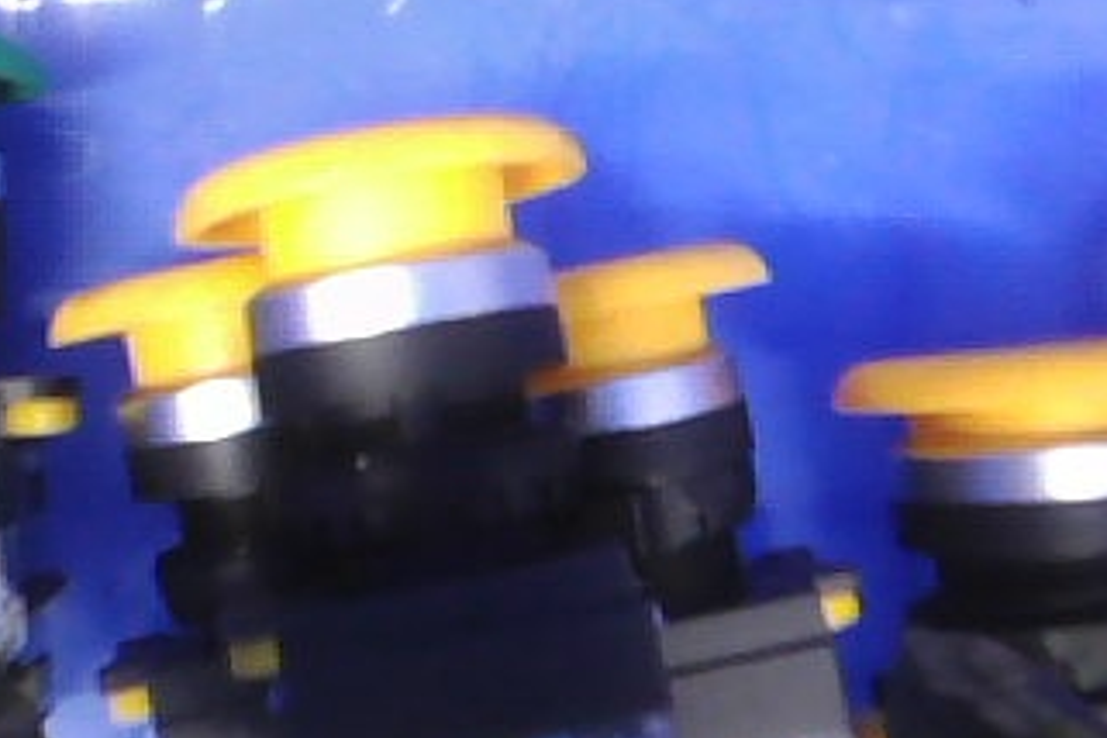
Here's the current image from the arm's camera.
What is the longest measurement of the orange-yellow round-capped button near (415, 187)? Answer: roughly 3.8 centimetres
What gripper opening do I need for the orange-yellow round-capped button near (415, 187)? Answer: roughly 1.2 centimetres
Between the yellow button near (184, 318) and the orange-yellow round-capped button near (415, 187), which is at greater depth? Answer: the yellow button
